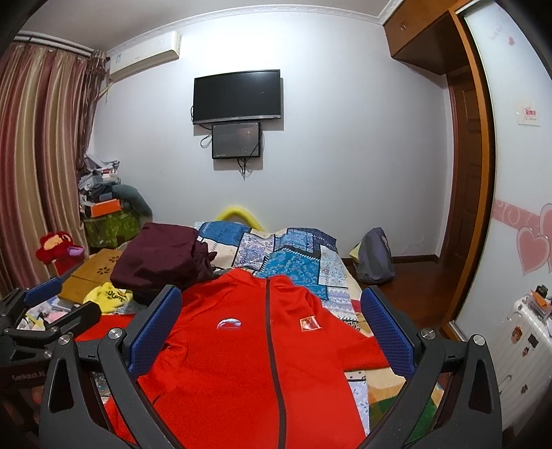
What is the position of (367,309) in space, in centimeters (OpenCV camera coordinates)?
(5.3, 4.3, 10.0)

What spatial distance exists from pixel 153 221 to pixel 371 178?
2.006 metres

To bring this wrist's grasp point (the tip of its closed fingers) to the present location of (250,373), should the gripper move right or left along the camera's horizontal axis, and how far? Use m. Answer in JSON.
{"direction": "left", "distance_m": 0.035}

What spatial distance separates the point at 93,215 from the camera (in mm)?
1263

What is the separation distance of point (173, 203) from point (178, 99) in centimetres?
94.2

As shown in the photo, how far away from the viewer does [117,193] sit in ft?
4.612

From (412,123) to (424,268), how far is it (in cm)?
138.4

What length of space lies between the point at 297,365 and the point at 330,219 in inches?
58.88

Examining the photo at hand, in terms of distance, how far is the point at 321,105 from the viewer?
1453 millimetres

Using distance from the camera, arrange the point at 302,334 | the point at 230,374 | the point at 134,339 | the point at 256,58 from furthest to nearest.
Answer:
the point at 256,58, the point at 302,334, the point at 230,374, the point at 134,339

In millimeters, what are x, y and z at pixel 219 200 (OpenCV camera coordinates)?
(-418, -237, 1734)

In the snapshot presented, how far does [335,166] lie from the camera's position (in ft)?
5.246

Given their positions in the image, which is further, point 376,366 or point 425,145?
point 425,145

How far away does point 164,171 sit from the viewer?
167.3 cm

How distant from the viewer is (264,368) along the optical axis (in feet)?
1.112

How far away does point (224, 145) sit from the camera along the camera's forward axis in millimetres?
1528

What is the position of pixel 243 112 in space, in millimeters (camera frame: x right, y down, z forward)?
(-200, -885, 1440)

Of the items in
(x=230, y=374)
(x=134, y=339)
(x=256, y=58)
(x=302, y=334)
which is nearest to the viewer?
(x=134, y=339)

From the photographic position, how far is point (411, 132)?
144.5 cm

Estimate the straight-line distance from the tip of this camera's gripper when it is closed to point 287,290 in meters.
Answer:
0.485

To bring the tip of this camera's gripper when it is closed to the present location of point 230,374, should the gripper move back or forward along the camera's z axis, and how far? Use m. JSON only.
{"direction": "forward", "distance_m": 0.185}

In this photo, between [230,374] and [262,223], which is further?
[262,223]

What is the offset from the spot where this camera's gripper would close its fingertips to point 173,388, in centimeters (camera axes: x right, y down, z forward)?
(-16.3, 23.2, 12.5)

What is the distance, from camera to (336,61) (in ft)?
4.296

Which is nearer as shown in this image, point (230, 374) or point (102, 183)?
point (230, 374)

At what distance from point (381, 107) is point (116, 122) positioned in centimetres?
248.1

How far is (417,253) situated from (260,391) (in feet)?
7.073
